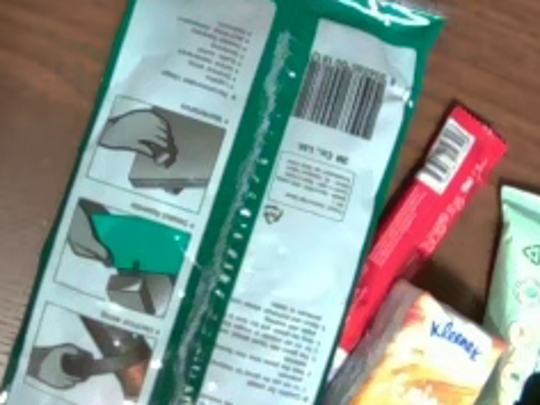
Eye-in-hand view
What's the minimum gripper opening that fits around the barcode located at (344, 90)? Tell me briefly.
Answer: I'd put it at 34 millimeters.
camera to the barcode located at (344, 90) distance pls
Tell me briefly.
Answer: I'd estimate 328 millimeters.
